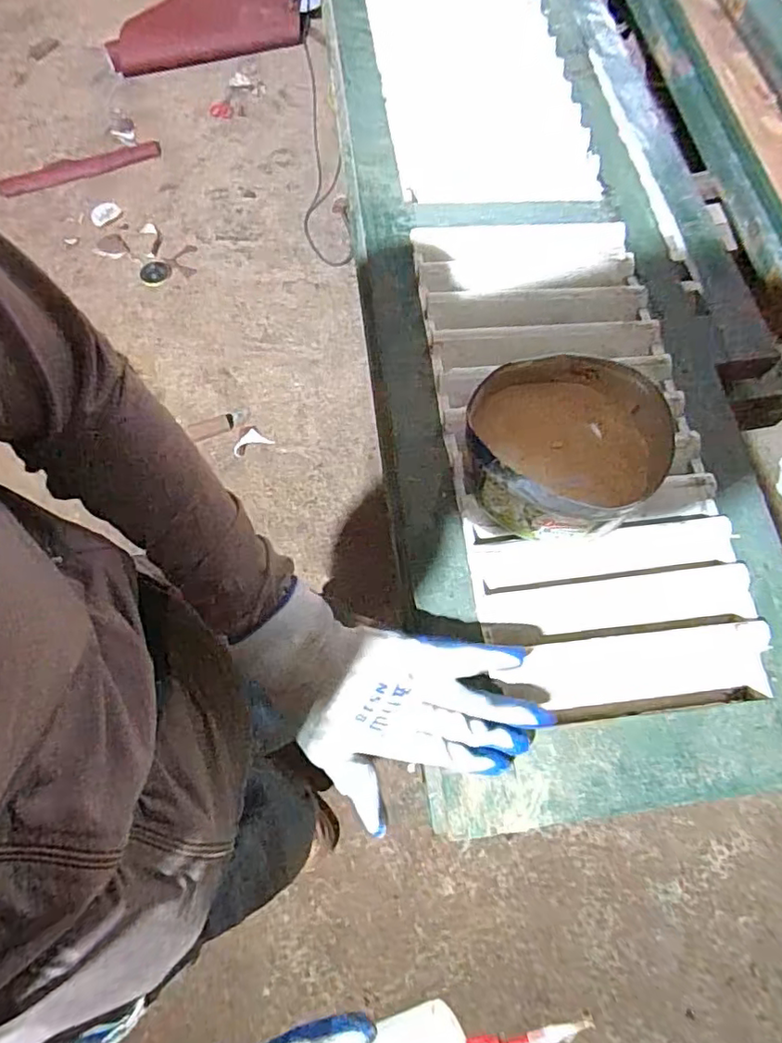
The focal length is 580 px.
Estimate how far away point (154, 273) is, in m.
1.615
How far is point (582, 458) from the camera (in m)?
0.433
